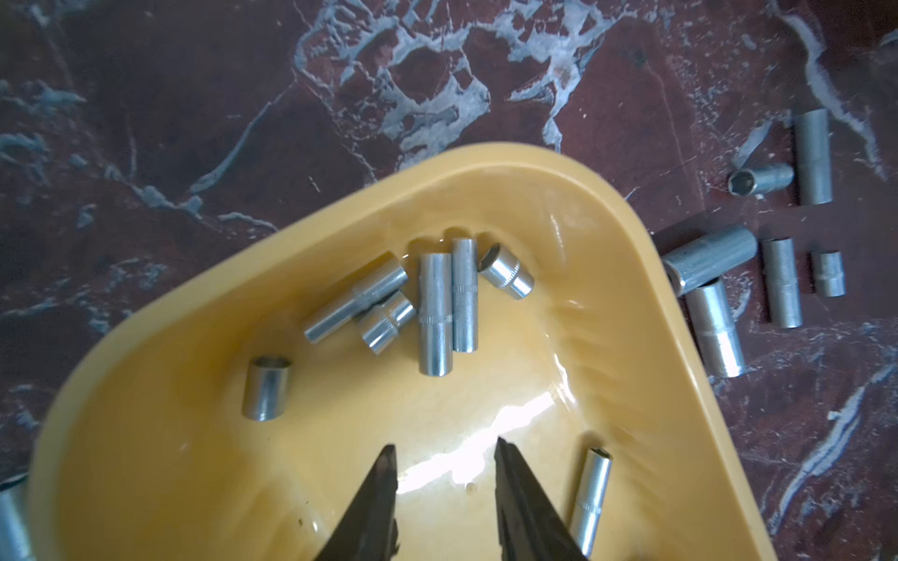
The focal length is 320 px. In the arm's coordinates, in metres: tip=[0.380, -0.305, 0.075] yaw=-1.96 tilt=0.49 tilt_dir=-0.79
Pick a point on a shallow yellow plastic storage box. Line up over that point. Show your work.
Shallow yellow plastic storage box: at (160, 478)
Where the gripper would land: (426, 394)
Gap right in the image ≈ -0.083 m
Gap up in the image ≈ -0.003 m
Image right, in the arm's axes = (cos(yaw), sin(yaw)) = (cos(-1.96), sin(-1.96)) = (-0.379, -0.925)
Image up, in the arm's axes = (-sin(yaw), cos(yaw)) = (0.925, -0.379)
Move = gap right × image right + gap up × image up = -0.083 × (-0.379, -0.925) + (-0.003) × (0.925, -0.379) = (0.029, 0.078) m
Goal = tip + move = (0.380, -0.305) + (0.029, 0.078) = (0.409, -0.227) m
Length of the move = √(0.029² + 0.078²) = 0.083 m
Lined up already (within 0.02 m)? 0.083 ≥ 0.02, so no
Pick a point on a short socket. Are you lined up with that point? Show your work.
Short socket: at (500, 267)
Where the gripper would land: (426, 394)
Gap right in the image ≈ 0.031 m
Gap up in the image ≈ 0.055 m
Image right, in the arm's axes = (cos(yaw), sin(yaw)) = (cos(-1.96), sin(-1.96)) = (-0.379, -0.925)
Image up, in the arm's axes = (-sin(yaw), cos(yaw)) = (0.925, -0.379)
Move = gap right × image right + gap up × image up = 0.031 × (-0.379, -0.925) + 0.055 × (0.925, -0.379) = (0.039, -0.050) m
Goal = tip + move = (0.380, -0.305) + (0.039, -0.050) = (0.419, -0.355) m
Length of the move = √(0.039² + (-0.050)²) = 0.063 m
Lined up (within 0.02 m)? 0.063 ≥ 0.02, so no
